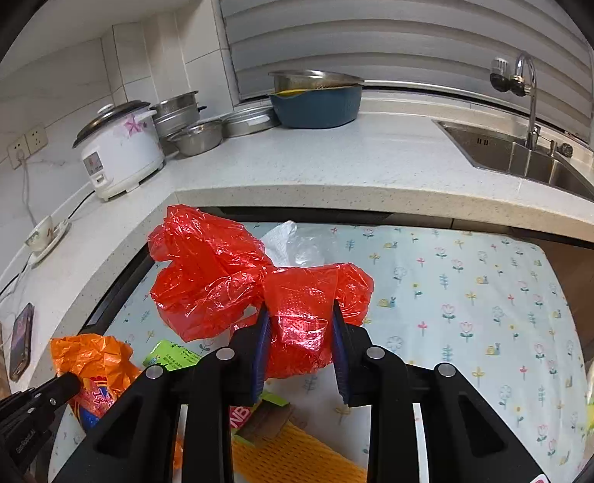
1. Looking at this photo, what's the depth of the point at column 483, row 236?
287 millimetres
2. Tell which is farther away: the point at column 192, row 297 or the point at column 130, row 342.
the point at column 130, row 342
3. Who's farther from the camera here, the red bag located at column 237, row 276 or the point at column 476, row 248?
the point at column 476, row 248
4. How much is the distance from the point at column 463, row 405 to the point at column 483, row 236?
346 millimetres
